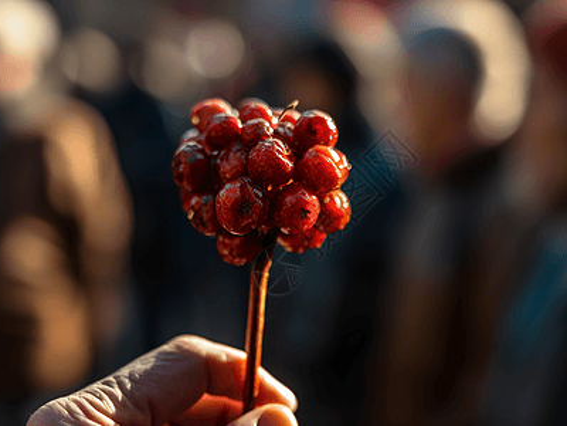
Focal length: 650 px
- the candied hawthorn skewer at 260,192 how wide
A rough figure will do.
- 0.06 meters
